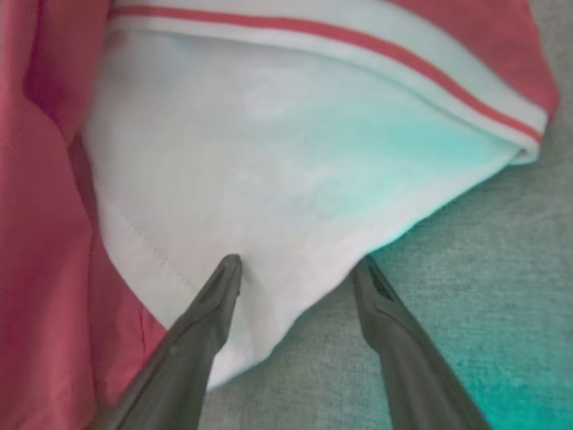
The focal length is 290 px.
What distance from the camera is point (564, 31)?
0.328ft

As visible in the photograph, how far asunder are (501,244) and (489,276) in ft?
0.033

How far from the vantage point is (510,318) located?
0.241 feet

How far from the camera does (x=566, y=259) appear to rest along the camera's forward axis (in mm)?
73

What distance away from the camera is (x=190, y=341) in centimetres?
7.1

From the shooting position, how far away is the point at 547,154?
0.085 meters

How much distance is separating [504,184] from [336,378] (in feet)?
0.259

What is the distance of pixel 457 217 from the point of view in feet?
0.297

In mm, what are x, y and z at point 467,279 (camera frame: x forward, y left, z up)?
(82, -52, -18)

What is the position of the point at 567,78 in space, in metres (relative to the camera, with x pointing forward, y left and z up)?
(0.093, -0.091, 0.044)

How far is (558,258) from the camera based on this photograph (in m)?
0.074

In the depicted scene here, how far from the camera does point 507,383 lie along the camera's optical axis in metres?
0.068

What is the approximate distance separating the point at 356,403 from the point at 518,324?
0.049 metres

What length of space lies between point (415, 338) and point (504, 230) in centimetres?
4.4

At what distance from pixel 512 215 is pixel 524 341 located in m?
0.035

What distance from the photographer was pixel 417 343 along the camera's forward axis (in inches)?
2.58

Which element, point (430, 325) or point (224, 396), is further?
point (224, 396)

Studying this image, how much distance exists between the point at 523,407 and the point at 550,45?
117 millimetres

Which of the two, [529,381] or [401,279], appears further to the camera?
[401,279]

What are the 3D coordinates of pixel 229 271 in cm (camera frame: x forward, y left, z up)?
(9.5, 1.8, -1.8)

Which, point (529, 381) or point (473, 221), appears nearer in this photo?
point (529, 381)
